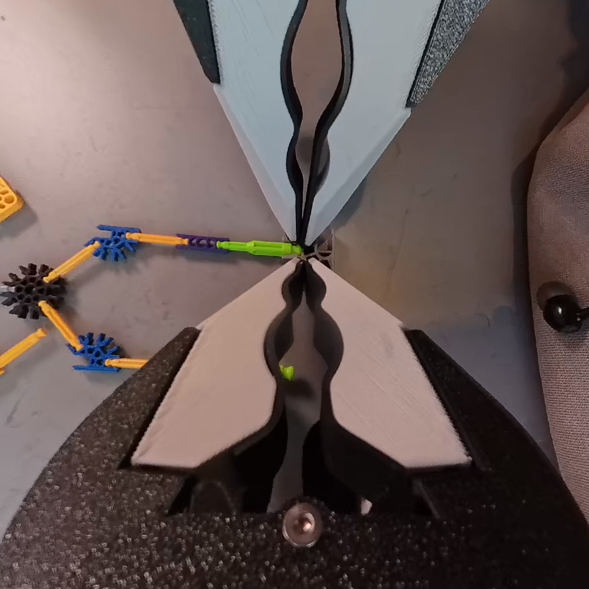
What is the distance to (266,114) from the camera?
111 millimetres

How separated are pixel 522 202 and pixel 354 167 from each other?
107mm

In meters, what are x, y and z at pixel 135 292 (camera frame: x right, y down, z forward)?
(-0.068, -0.001, 0.155)

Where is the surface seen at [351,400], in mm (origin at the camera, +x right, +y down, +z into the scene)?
(12, 23, 76)

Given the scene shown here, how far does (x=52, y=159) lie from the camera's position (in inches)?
6.49

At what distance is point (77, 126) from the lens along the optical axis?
6.65 inches

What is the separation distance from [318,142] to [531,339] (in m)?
0.131

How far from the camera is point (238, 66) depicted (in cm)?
10.3

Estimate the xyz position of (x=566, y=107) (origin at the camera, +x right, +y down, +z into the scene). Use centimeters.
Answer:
(14.5, -10.0, 18.5)

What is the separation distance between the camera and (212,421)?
72 millimetres

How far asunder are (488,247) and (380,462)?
140 millimetres

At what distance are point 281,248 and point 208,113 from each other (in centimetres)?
7.8

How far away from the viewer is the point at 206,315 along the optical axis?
0.507 ft

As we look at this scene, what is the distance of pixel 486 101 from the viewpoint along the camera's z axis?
18.3cm

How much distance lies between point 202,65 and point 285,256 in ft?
0.251

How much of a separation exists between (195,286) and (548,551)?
140 mm

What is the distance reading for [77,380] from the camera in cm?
14.6

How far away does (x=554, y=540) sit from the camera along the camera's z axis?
0.052m
